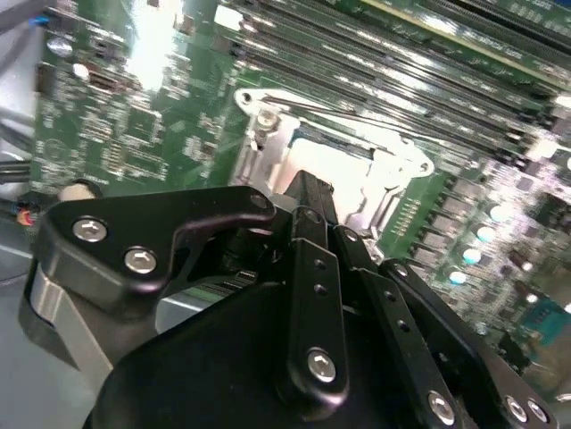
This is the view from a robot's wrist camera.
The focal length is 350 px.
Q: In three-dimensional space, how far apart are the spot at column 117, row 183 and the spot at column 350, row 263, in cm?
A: The distance is about 13.8 cm.
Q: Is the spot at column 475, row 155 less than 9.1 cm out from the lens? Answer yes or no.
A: No
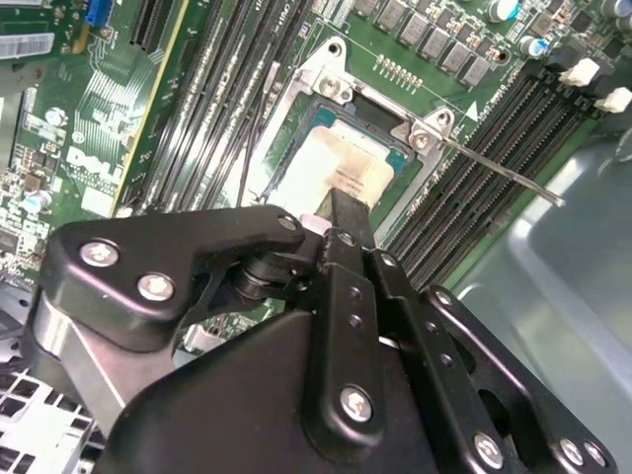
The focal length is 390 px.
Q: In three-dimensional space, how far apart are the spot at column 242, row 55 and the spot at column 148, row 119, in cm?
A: The distance is about 4.7 cm.
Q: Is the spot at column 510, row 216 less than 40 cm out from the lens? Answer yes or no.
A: Yes
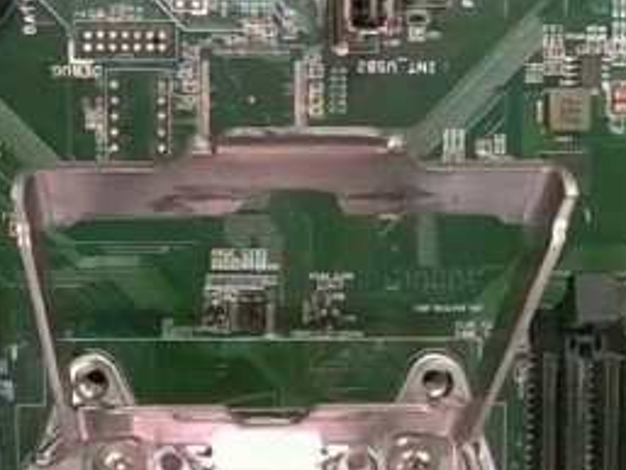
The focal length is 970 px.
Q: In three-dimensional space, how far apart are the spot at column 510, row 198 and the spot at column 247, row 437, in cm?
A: The distance is about 5.8 cm.
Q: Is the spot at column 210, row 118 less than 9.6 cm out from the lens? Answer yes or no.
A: No
